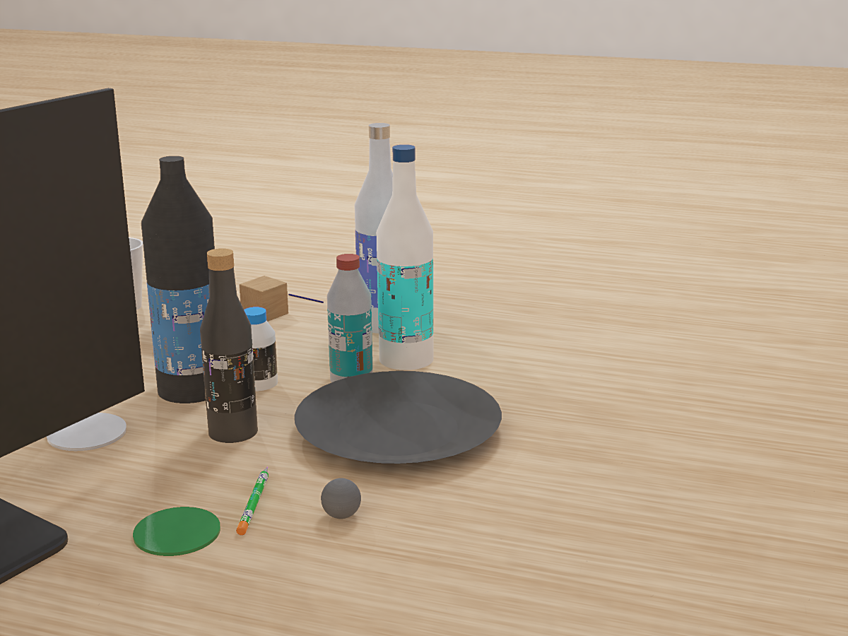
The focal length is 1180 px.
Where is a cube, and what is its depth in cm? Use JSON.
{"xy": [265, 296], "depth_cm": 176.4}
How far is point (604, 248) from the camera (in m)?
2.097
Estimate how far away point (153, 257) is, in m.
1.454
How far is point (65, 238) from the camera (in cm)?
122.1
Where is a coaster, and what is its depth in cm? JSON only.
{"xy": [177, 531], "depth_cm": 122.7}
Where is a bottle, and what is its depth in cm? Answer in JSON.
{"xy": [227, 356], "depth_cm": 137.6}
